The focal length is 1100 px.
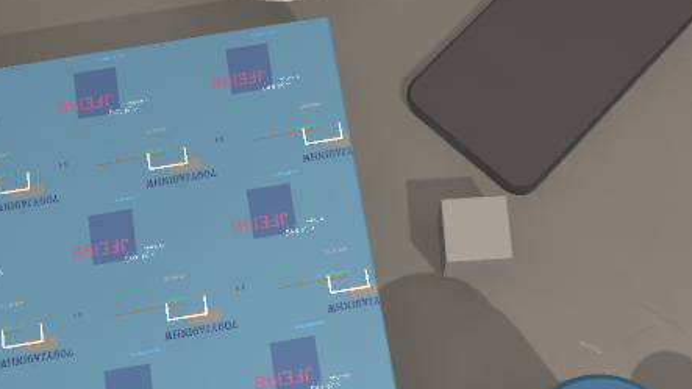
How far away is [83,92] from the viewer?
18.87 inches

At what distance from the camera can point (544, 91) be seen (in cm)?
51.6

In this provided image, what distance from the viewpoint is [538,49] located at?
0.524m

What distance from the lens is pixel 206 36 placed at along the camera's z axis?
48.7cm

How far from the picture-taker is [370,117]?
52.3 cm

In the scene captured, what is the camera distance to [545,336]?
0.483 meters

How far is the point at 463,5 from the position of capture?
543 millimetres

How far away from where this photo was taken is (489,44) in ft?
1.724

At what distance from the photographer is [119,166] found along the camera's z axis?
467 millimetres
